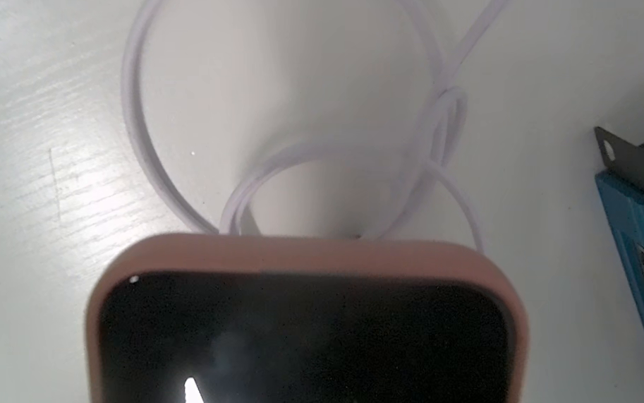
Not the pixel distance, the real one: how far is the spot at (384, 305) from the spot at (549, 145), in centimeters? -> Best guess: 14.7 cm.
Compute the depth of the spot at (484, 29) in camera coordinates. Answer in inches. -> Depth: 6.6 in.
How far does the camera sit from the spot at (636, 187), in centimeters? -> The depth is 18.6 cm.
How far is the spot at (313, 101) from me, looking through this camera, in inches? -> 6.7 in.
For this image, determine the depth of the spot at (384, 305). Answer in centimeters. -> It's about 7.8 cm away.
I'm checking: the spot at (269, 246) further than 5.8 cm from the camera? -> yes
